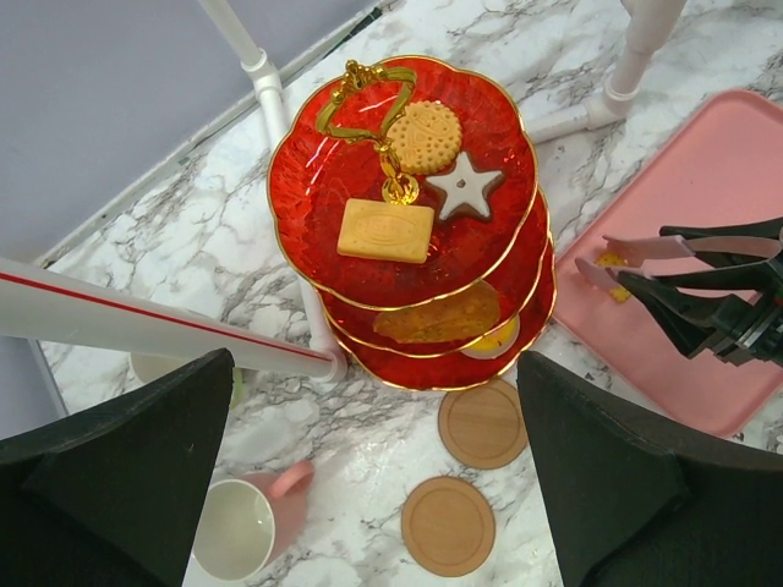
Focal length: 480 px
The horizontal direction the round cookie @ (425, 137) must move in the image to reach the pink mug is left.
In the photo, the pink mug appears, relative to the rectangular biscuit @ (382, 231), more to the left.
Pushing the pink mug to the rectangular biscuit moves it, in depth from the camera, closer
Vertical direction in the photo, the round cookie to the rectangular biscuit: down.
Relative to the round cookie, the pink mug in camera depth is farther.
